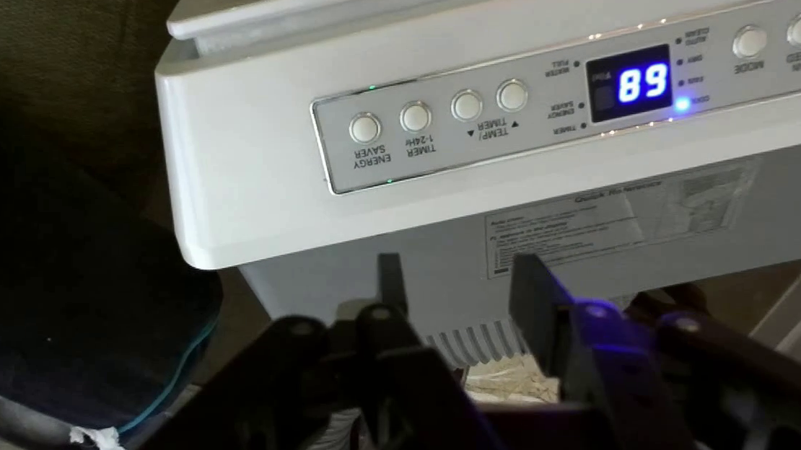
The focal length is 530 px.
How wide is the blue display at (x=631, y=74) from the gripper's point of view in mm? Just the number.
39
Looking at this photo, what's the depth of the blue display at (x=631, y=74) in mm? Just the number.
254
